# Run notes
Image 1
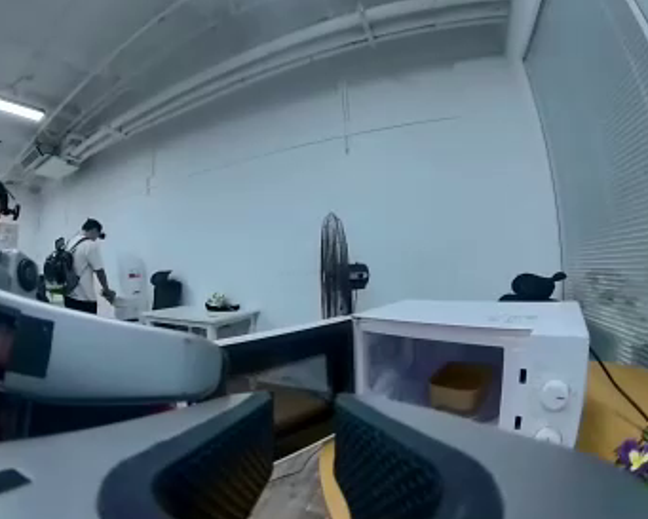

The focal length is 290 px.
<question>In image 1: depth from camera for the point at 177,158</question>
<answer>2.84 m</answer>
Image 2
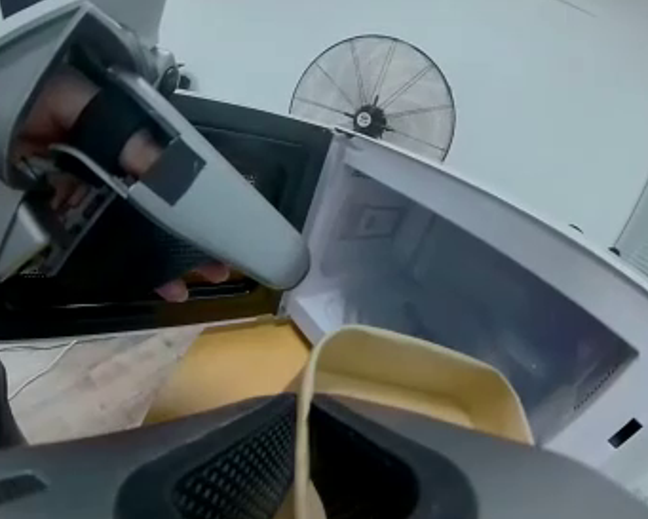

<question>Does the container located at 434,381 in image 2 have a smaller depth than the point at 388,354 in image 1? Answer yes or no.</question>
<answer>yes</answer>
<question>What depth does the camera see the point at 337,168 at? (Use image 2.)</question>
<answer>0.27 m</answer>
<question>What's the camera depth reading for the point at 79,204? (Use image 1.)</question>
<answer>3.63 m</answer>
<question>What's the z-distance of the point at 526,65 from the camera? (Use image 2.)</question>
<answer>1.16 m</answer>
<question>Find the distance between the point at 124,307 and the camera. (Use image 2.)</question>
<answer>0.25 m</answer>
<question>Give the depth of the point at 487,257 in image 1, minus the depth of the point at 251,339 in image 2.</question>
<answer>1.42 m</answer>
